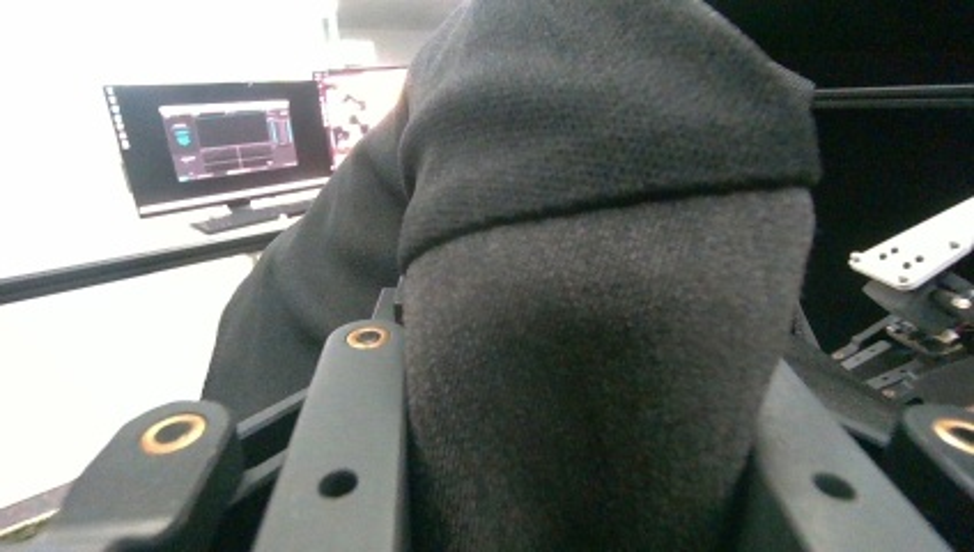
To centre the monitor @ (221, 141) in the next shot, should the wrist yaw left or right?
Left
To move the monitor to the centre of the picture, should it be slid right or left?
Right
